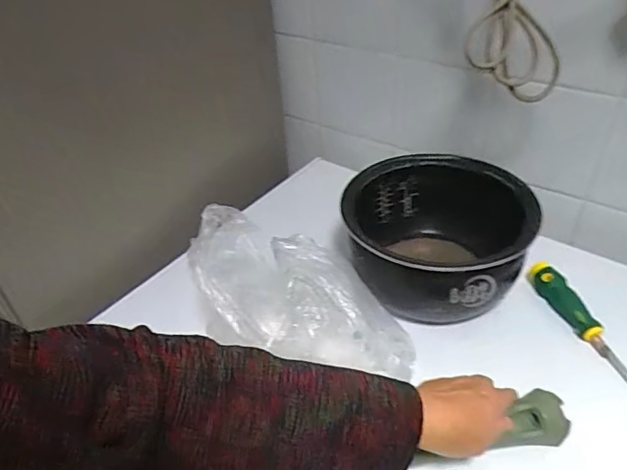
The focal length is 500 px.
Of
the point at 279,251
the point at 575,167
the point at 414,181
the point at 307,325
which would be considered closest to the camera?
the point at 307,325

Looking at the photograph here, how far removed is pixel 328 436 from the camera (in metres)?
0.374

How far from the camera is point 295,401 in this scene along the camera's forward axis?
376 millimetres

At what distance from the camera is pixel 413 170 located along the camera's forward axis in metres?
0.681

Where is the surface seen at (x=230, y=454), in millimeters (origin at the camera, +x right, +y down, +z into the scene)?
(-60, 158, 361)

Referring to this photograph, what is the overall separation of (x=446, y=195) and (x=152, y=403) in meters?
0.485

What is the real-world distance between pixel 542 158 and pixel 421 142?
205 mm

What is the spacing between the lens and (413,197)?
0.703m

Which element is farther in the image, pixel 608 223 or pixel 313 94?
pixel 313 94

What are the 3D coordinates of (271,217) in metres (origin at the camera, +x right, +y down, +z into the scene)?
(-0.067, -0.028, 0.808)

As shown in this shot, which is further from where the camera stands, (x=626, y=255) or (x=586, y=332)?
(x=626, y=255)

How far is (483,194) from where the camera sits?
26.38 inches

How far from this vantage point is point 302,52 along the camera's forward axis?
865 millimetres

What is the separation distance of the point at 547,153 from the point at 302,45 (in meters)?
0.427

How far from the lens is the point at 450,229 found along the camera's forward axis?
70.6cm

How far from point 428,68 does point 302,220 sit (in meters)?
0.308

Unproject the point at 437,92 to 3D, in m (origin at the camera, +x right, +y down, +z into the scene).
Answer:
(0.198, -0.228, 0.803)

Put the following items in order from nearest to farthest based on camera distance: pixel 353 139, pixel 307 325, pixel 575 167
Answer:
pixel 307 325 → pixel 575 167 → pixel 353 139

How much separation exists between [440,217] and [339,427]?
40.3cm

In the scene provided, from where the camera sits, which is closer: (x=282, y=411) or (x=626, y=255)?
(x=282, y=411)

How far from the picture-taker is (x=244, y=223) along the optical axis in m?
0.568

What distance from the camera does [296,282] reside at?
1.647ft

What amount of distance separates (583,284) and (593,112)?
23.5 centimetres
